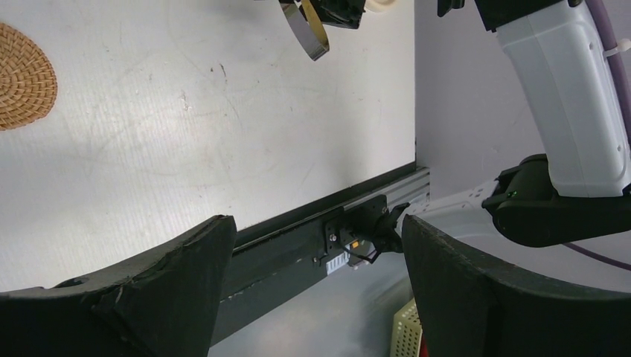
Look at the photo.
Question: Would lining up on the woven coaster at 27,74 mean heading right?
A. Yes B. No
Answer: B

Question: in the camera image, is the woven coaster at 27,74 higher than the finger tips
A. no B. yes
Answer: B

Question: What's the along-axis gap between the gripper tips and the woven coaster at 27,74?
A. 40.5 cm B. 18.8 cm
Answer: B

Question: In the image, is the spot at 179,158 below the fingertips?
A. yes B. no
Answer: B

